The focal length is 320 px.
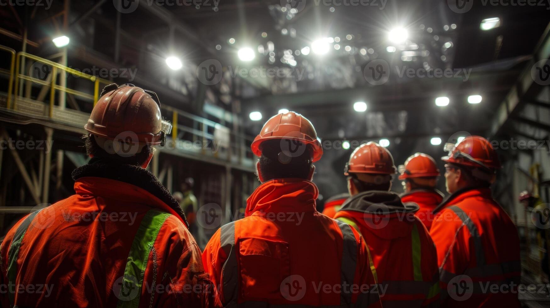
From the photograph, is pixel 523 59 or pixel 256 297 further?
pixel 523 59

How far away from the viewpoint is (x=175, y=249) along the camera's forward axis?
1.22 metres

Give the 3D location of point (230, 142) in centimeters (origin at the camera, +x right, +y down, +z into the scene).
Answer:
(-187, -48, 1341)

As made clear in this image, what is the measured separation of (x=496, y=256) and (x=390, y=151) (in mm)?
15505

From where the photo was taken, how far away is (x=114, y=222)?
1207 millimetres

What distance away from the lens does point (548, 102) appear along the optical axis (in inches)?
278

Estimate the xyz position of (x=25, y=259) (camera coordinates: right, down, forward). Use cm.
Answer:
(-92, 39, 119)

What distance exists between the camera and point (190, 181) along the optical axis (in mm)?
8883

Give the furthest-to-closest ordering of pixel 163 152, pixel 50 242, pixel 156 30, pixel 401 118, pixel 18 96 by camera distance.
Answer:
1. pixel 401 118
2. pixel 156 30
3. pixel 163 152
4. pixel 18 96
5. pixel 50 242

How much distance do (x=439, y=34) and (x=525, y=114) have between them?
3.28m

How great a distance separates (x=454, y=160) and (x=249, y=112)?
36.3 feet

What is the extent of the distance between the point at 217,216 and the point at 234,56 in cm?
590

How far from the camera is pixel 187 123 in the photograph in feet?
41.9

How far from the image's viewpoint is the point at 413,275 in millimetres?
2164

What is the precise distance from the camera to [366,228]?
7.20 feet

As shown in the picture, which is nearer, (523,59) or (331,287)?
(331,287)

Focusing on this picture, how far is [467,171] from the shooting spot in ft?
9.67

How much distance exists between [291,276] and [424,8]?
994 centimetres

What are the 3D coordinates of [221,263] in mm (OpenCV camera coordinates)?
(-259, 529, 1550)

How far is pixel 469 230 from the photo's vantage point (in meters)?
2.44

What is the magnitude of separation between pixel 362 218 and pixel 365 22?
9.57 m

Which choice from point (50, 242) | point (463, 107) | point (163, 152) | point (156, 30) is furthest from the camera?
point (463, 107)

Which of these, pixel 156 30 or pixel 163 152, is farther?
pixel 156 30
